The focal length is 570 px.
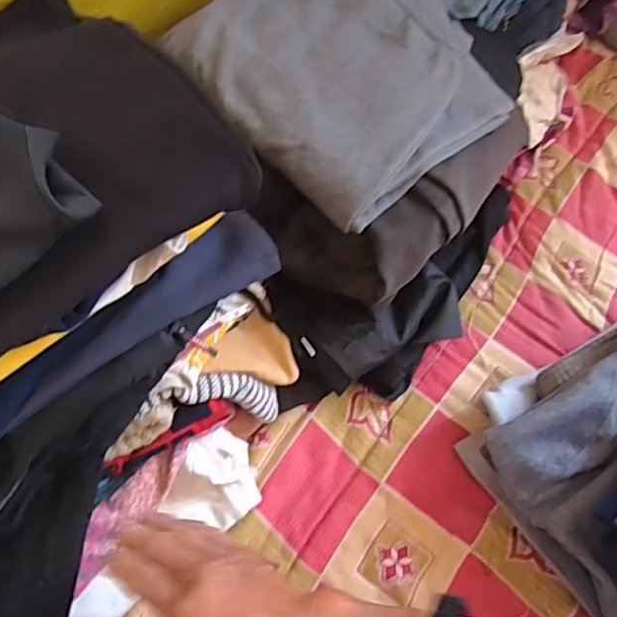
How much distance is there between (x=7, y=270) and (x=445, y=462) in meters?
0.438

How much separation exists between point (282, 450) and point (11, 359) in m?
0.303

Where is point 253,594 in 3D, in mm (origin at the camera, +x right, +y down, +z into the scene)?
(-33, 176, 359)

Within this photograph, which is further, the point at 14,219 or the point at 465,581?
the point at 465,581

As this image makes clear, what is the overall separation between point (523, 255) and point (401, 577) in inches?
15.45

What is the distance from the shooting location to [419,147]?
47.6 cm

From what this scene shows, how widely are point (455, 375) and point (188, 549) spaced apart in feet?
1.133

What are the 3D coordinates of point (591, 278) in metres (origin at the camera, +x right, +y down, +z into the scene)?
(0.340, -0.036, 0.659)

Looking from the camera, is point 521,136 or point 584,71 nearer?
point 521,136

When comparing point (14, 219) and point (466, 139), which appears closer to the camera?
point (14, 219)

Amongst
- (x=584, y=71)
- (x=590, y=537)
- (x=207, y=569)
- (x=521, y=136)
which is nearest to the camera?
(x=207, y=569)

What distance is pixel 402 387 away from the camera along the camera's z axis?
23.64 inches

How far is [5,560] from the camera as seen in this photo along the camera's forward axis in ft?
1.299

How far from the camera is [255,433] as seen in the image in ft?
1.923

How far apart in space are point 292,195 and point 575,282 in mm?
377

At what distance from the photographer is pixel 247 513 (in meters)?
0.547

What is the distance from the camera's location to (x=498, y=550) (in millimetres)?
532

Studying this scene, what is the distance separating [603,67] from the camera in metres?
0.800

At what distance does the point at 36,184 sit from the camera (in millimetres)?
283

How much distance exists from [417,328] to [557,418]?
0.519ft

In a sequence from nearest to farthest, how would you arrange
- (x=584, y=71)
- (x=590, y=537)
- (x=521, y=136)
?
(x=590, y=537) < (x=521, y=136) < (x=584, y=71)

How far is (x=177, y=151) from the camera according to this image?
326mm

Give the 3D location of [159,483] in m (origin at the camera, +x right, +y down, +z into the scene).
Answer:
(-0.129, 0.152, 0.508)
